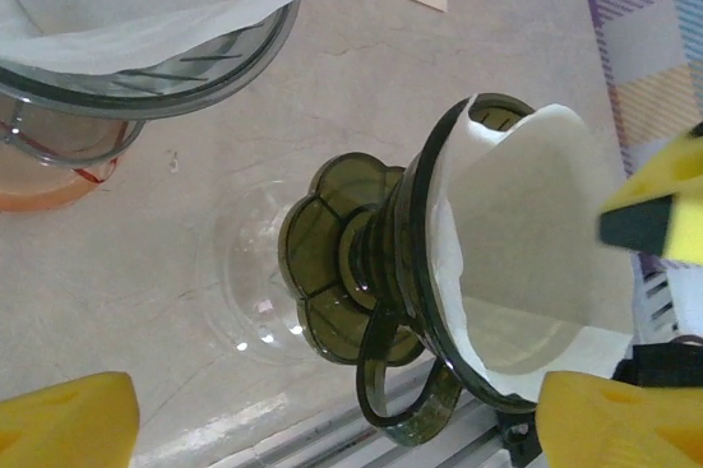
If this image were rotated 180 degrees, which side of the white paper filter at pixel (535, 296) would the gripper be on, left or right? right
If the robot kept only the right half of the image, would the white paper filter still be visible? yes
